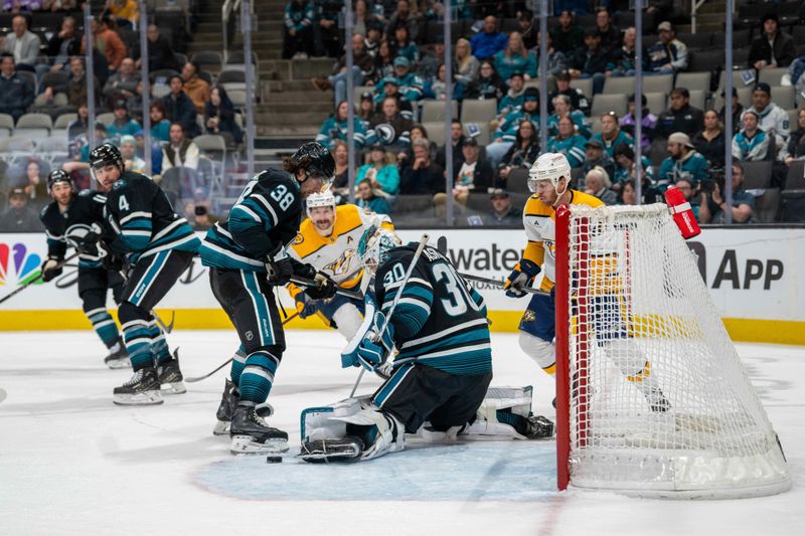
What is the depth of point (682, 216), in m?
7.566
